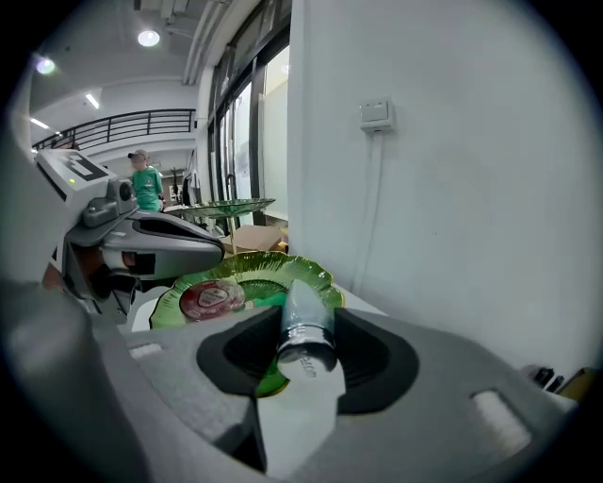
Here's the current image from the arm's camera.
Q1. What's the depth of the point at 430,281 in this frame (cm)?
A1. 29.6 centimetres

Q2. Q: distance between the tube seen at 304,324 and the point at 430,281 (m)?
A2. 0.396 metres

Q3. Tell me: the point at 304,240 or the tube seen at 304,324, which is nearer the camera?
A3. The tube seen at 304,324

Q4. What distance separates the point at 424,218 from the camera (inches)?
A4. 11.3 inches

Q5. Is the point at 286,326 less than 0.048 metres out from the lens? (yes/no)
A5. No

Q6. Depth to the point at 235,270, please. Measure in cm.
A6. 20.4 centimetres

